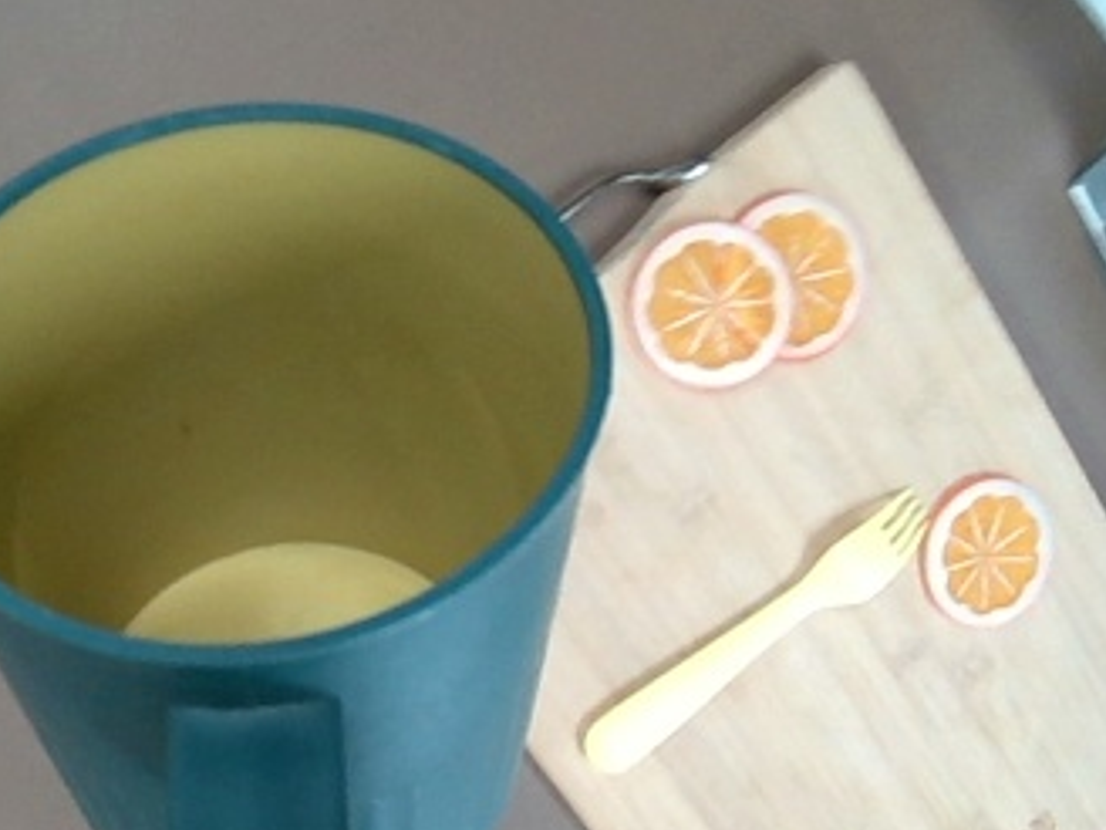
<question>Do you know how wide the cup is in centimeters? Reply in plain English.</question>
<answer>Roughly 7.0cm.</answer>
<question>Identify the one closer to the camera: the bamboo cutting board @ (908,767) or the cup. Reply in plain English.</question>
<answer>the cup</answer>
<question>Depth to the fork @ (864,561), please. Measure in centimeters. Reply in plain English.</question>
<answer>The fork @ (864,561) sits about 48.3cm away.</answer>
